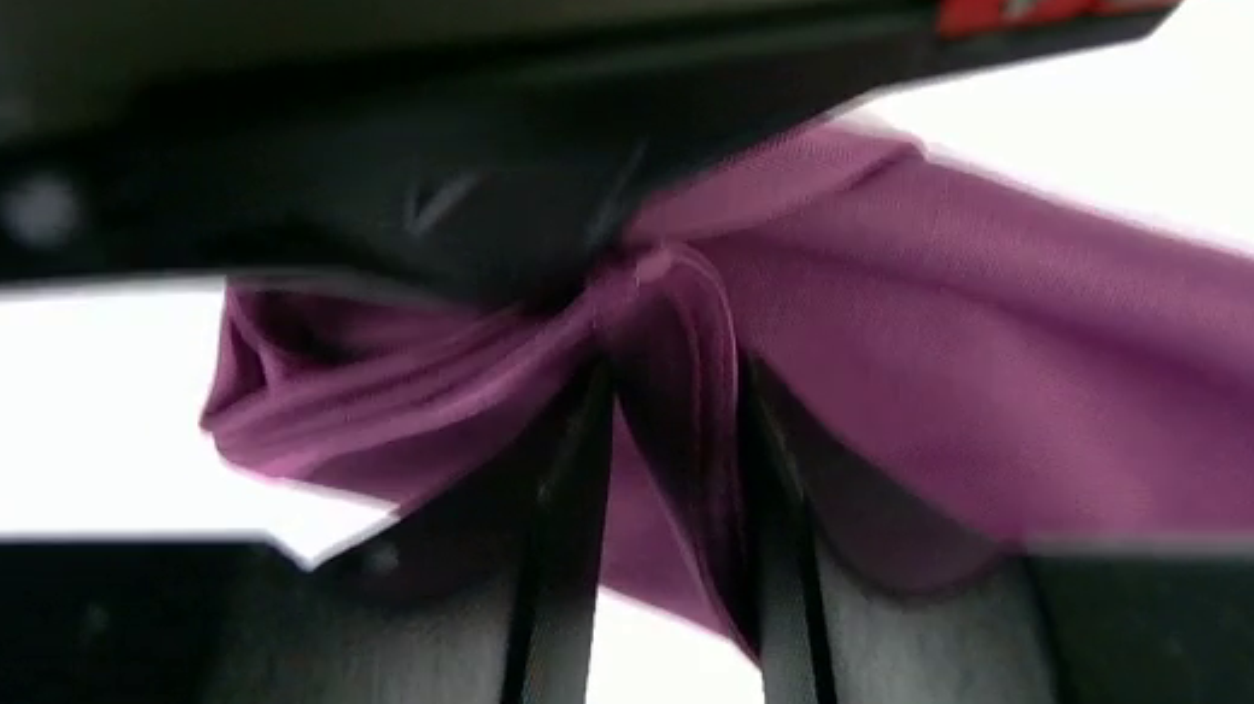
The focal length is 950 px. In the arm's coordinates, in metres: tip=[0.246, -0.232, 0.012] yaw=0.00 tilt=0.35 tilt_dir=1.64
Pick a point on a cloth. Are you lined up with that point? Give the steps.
Cloth: at (1067, 374)
Going straight down, the gripper lands at: (670, 369)
Gap right in the image ≈ 0.064 m
Gap up in the image ≈ -0.002 m
Image right, in the arm's axes = (cos(yaw), sin(yaw)) = (cos(0.00), sin(0.00)) = (1.000, 0.000)
Image up, in the arm's axes = (-sin(yaw), cos(yaw)) = (0.000, 1.000)
Move = gap right × image right + gap up × image up = 0.064 × (1.000, 0.000) + (-0.002) × (0.000, 1.000) = (0.064, -0.002) m
New position = tip + move = (0.246, -0.232) + (0.064, -0.002) = (0.310, -0.234) m
Length of the move = √(0.064² + (-0.002)²) = 0.064 m
Lined up (within 0.02 m)? 0.064 ≥ 0.02, so no
